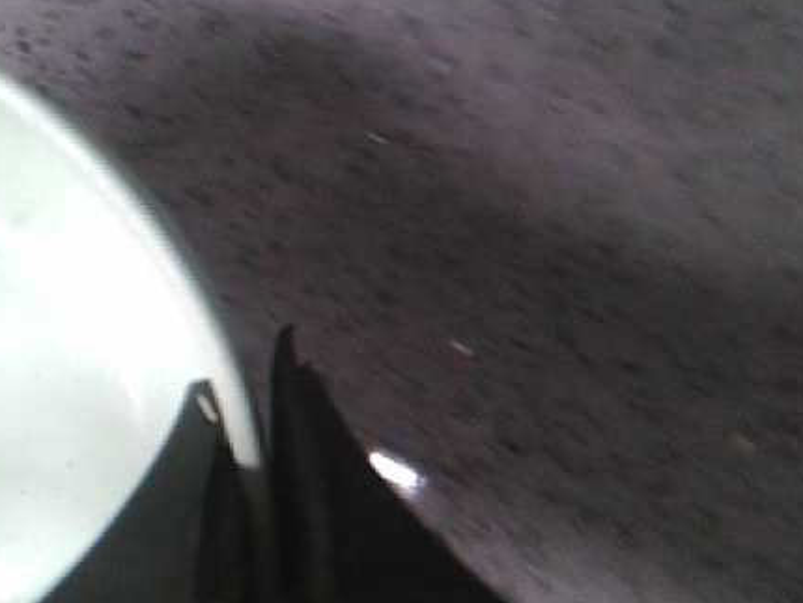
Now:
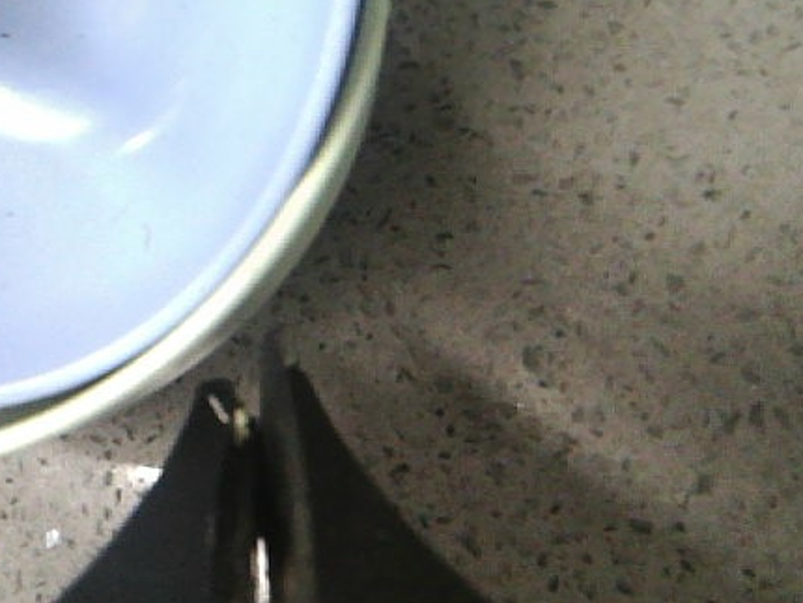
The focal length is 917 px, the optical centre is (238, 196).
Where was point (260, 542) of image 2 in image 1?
on the gripper
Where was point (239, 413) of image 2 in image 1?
on the gripper
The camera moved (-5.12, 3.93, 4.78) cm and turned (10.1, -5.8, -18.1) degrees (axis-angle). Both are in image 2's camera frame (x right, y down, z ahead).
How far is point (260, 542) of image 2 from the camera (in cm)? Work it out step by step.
Match in image 1: it moves with the camera, so can't triangulate
Depth by eye ~ 9.9 cm
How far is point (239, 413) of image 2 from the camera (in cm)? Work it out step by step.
Match in image 1: it moves with the camera, so can't triangulate
Depth by eye ~ 10.3 cm
